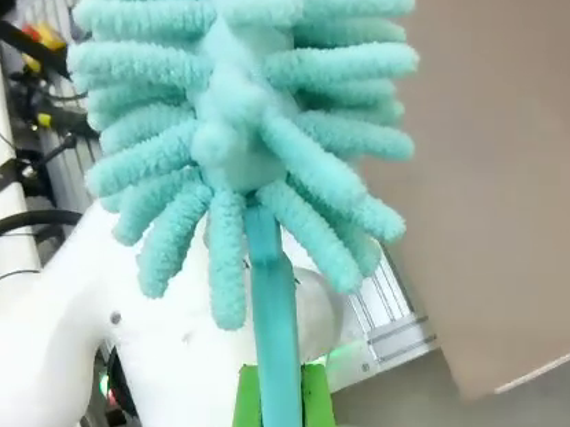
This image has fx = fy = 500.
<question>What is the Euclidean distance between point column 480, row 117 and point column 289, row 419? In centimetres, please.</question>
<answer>Approx. 51.6 cm.</answer>
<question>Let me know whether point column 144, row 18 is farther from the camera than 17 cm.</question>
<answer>Nope.</answer>
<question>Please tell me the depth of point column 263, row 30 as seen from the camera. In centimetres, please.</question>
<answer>Approx. 9.1 cm.</answer>
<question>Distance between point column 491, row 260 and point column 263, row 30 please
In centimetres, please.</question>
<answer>Approx. 48.9 cm.</answer>
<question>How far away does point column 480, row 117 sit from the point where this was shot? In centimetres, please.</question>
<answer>Approx. 54.3 cm.</answer>
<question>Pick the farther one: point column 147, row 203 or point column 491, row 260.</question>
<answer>Point column 491, row 260.</answer>
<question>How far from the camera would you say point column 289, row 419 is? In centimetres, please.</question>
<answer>Approx. 10.7 cm.</answer>
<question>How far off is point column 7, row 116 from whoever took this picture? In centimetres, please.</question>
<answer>Approx. 83.3 cm.</answer>
